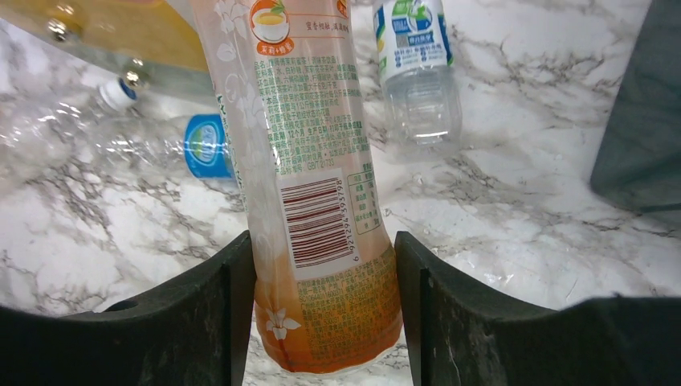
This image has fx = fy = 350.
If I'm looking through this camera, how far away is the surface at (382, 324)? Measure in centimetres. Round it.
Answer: That's 12 cm.
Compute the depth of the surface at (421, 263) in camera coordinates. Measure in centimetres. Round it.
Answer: It's roughly 10 cm from the lens.
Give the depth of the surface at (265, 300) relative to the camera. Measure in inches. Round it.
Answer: Somewhere near 5 in.
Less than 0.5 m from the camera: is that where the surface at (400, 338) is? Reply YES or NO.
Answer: YES.
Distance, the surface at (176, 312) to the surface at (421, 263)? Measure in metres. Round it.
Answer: roughly 0.07 m
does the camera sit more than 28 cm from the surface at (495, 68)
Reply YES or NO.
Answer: YES.
